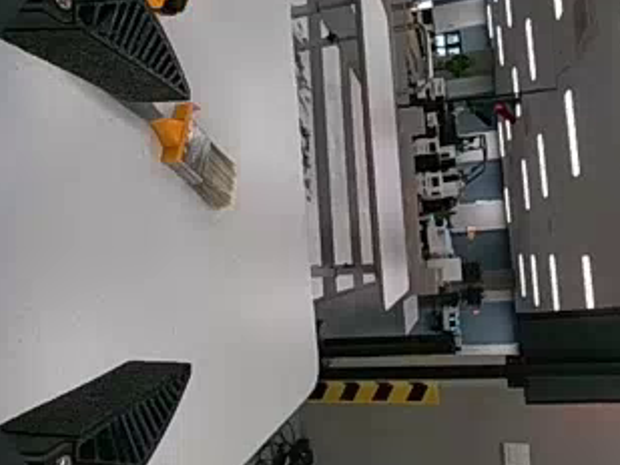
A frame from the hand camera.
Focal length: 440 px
<question>Which is farther out, the spot at [360, 207] or the spot at [508, 255]?</question>
<answer>spot at [508, 255]</answer>
<question>The spot at [608, 239] and the spot at [556, 21]: which is further from the camera?</question>
<answer>spot at [556, 21]</answer>
<question>Is it more than 6 metres from the camera to the spot at [466, 247]?</question>
<answer>yes</answer>
